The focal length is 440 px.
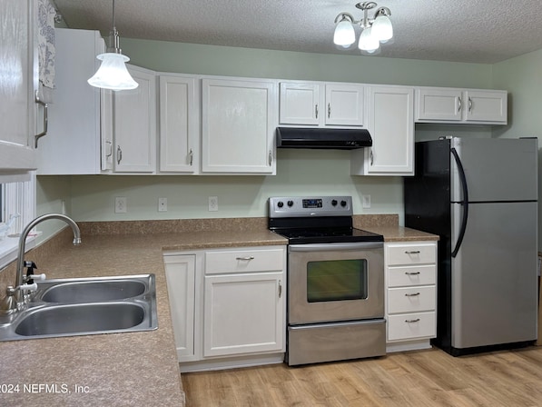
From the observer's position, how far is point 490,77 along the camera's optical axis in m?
3.88

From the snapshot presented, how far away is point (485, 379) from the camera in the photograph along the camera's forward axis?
279 cm

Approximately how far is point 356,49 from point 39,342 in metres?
3.04

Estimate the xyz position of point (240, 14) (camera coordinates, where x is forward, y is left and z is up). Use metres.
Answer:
(2.71, 0.19, 1.17)

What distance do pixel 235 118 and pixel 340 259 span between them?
1.24 metres

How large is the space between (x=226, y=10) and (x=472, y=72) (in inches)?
94.1

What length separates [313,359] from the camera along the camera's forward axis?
2966 mm

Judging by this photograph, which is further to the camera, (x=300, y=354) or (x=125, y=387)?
(x=300, y=354)

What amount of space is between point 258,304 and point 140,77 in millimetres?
1696

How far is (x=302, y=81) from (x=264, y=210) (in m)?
1.04

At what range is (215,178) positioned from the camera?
11.1ft

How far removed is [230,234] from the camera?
3.18 metres

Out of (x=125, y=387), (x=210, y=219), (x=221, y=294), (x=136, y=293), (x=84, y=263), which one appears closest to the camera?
(x=125, y=387)

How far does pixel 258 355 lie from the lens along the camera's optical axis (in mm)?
3005

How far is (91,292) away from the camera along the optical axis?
181 cm

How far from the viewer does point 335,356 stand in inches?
118

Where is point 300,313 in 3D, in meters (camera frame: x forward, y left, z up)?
(2.94, -0.20, -0.75)

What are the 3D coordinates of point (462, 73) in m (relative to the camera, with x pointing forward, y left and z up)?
(3.82, -1.69, 1.15)

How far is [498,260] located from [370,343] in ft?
3.69

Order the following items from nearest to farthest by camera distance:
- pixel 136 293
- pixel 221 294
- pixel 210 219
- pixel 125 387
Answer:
pixel 125 387
pixel 136 293
pixel 221 294
pixel 210 219

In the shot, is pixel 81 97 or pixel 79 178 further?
pixel 79 178

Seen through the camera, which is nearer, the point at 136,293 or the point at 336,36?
the point at 136,293

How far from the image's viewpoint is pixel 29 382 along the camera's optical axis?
0.95 m
